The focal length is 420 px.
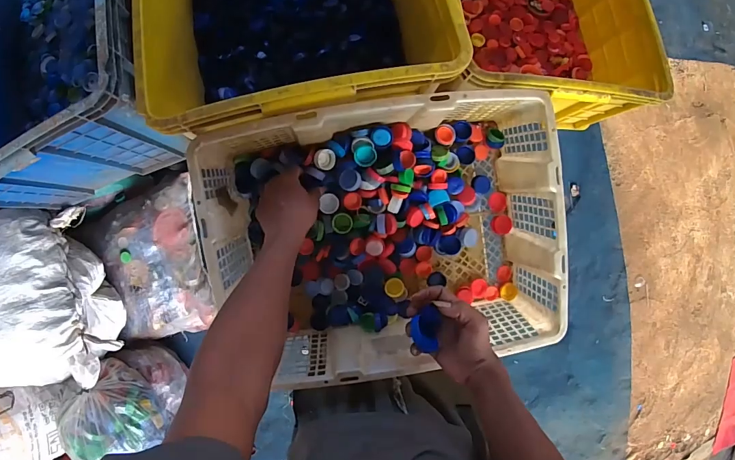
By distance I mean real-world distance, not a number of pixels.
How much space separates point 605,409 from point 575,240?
712mm

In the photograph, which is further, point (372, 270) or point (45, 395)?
point (45, 395)

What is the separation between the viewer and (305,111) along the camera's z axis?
0.497m

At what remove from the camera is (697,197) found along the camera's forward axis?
1.457 metres

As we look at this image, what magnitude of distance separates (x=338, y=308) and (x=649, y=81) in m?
0.730

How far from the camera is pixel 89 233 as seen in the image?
0.983 meters

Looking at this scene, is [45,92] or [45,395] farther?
[45,395]

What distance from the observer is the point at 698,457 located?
4.646 ft

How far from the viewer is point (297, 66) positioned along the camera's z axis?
696 millimetres

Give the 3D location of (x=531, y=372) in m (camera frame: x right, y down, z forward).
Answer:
(0.601, 0.500, 1.372)

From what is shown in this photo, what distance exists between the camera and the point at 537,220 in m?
0.594

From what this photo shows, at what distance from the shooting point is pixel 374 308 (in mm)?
656

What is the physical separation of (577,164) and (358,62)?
1.025 metres

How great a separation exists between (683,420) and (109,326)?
93.01 inches

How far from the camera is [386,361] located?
1.863 feet

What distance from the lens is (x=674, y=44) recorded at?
1.503 m

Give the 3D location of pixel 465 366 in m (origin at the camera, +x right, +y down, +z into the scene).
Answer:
(0.122, 0.165, 0.486)

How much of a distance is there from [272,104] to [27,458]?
4.282ft

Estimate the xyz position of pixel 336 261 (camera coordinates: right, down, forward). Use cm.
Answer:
(-4.8, 5.0, 65.5)

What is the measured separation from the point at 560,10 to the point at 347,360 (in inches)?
35.68
